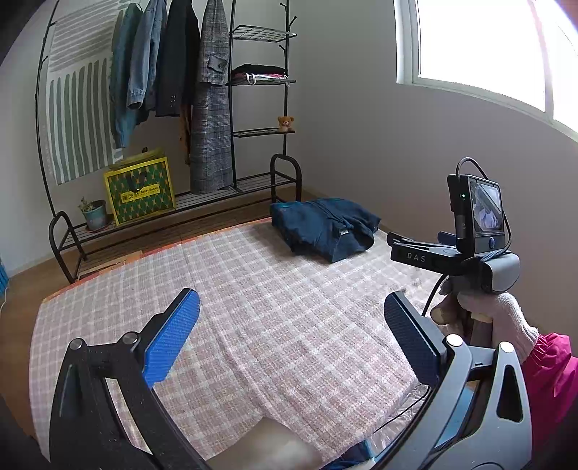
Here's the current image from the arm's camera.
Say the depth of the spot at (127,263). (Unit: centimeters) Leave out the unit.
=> 52.5
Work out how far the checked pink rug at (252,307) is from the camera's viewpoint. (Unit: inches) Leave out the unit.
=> 16.9
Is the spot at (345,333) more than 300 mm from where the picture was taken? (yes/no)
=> Yes.
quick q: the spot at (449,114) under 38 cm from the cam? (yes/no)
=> No.
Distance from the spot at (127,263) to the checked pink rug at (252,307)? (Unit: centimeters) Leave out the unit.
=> 41.7
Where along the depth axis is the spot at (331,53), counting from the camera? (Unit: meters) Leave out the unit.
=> 1.143
